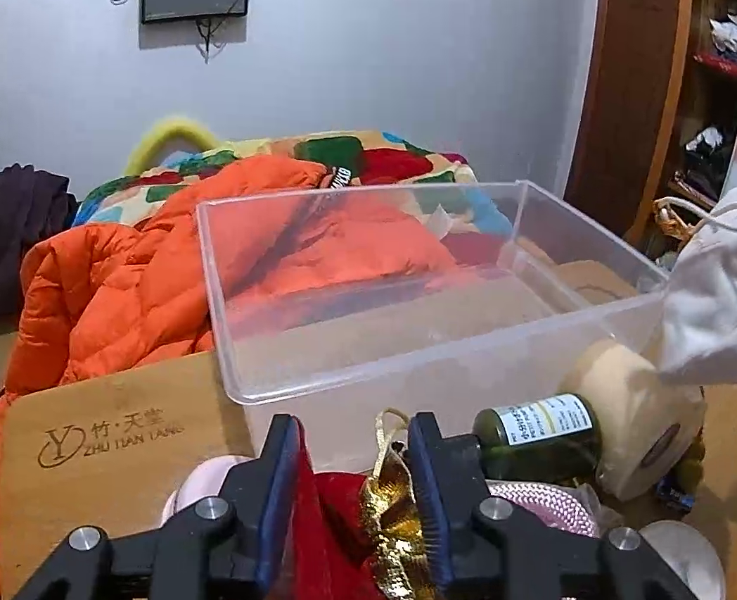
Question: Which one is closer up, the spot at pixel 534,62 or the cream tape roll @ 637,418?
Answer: The cream tape roll @ 637,418.

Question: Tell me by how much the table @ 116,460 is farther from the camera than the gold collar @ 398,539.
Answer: 7.1 cm.

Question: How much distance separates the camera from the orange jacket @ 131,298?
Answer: 29.5 cm.

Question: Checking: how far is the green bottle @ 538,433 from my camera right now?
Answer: 16.7 cm.

